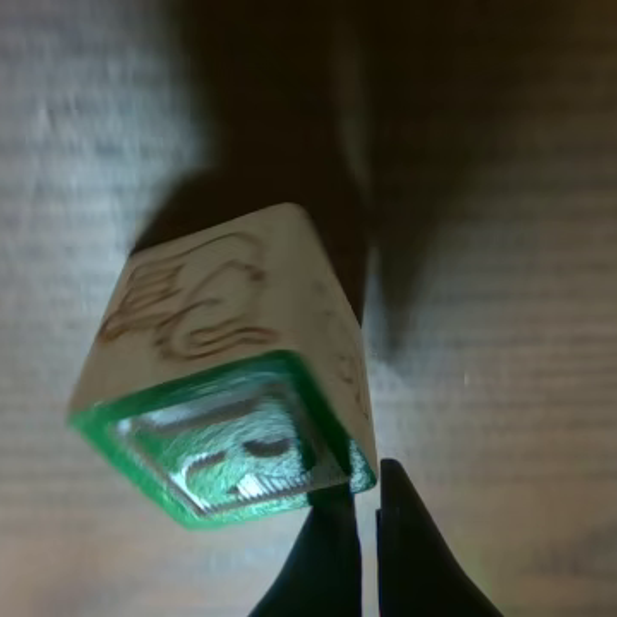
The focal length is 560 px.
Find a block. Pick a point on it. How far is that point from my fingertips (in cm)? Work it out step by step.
Where the fingertips would meet: pixel (348, 510), depth ≈ 9.5 cm
Block: pixel (220, 403), depth ≈ 6.8 cm
Forward = object depth - fingertip depth = 6.8 - 9.5 = -2.7 cm
Right of the fingertips ≈ -1.6 cm
Down from the fingertips ≈ -2.3 cm
Distance = sqrt(forward^2 + right^2 + down^2) = sqrt((-2.7)^2 + (-1.6)^2 + (-2.3)^2) = 3.9 cm
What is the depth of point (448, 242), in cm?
8.8
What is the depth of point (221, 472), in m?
0.076
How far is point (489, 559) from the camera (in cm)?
15.9
